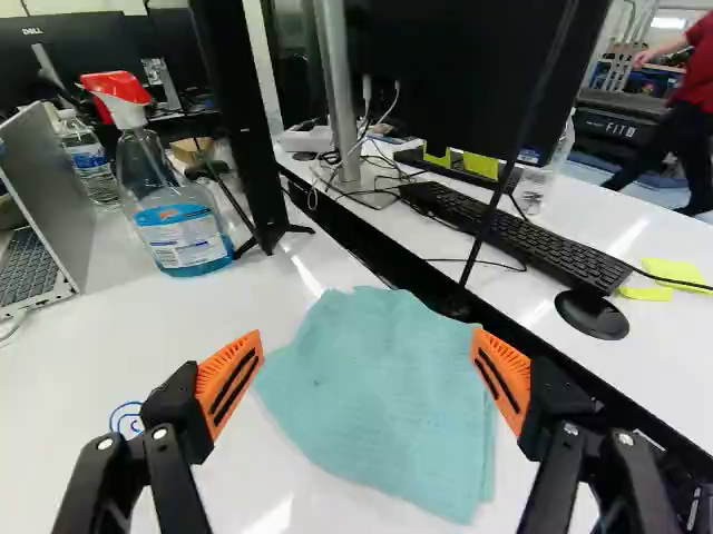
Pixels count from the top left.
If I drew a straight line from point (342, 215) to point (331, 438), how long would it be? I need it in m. It's about 0.468 meters.
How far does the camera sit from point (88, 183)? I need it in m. 0.548 meters, roughly.
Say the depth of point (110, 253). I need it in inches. About 18.7 inches from the camera.
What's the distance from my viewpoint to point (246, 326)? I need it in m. The camera is 0.353 meters from point (246, 326).
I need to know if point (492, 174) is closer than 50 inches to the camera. Yes.
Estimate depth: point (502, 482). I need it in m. About 0.224 meters.
